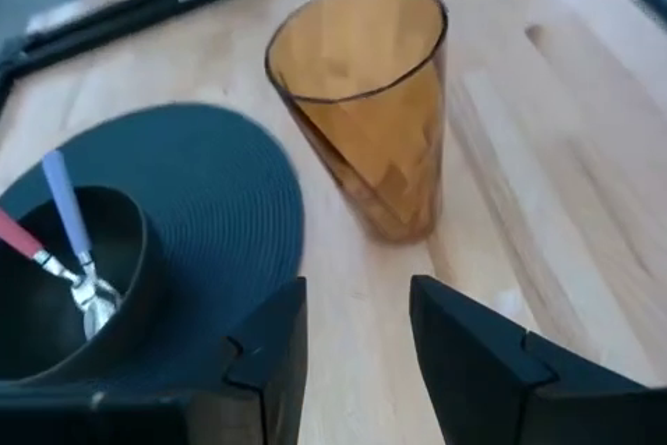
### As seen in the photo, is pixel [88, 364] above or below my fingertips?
below

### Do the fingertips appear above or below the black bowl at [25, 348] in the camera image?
above

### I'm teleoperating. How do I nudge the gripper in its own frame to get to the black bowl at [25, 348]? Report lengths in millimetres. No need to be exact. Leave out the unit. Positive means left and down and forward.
[214, 142, 167]

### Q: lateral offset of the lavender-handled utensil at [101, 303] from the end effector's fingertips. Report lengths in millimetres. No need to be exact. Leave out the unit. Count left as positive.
165

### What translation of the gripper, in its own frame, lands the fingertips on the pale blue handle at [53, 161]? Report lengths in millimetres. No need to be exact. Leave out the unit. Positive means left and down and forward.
[204, 22, 229]

